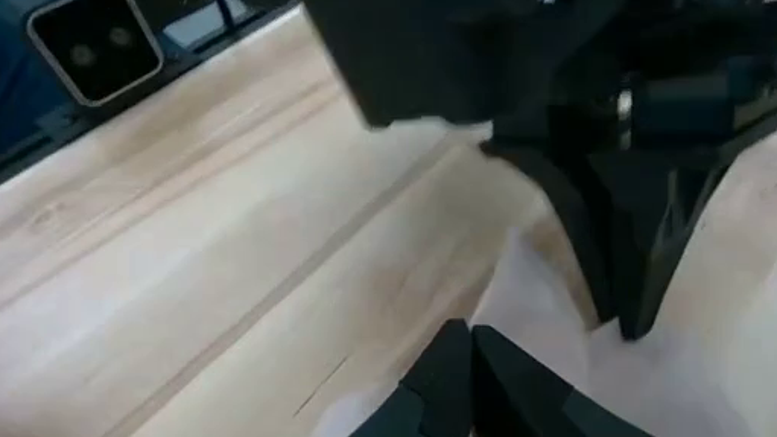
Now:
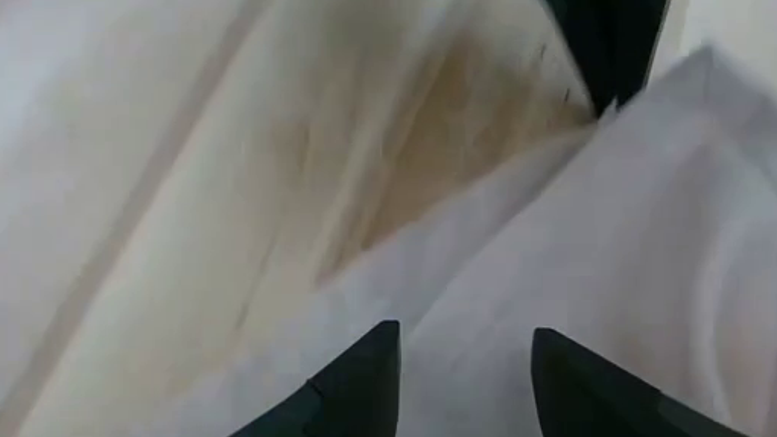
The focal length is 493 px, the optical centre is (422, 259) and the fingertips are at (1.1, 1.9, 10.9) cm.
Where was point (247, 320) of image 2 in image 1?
[300, 406]
